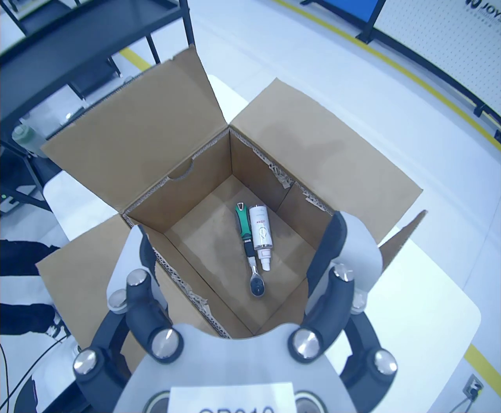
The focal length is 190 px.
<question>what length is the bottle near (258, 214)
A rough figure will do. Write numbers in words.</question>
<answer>One hundred thirty-one millimetres.</answer>
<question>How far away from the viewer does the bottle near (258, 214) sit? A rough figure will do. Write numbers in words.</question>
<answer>Three hundred eighty-nine millimetres.</answer>
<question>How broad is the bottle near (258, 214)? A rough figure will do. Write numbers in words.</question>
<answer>Thirty-seven millimetres.</answer>
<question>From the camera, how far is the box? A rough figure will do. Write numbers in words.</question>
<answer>Two hundred seventy-six millimetres.</answer>
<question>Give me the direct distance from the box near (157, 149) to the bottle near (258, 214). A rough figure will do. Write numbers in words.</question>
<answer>Two hundred seventeen millimetres.</answer>
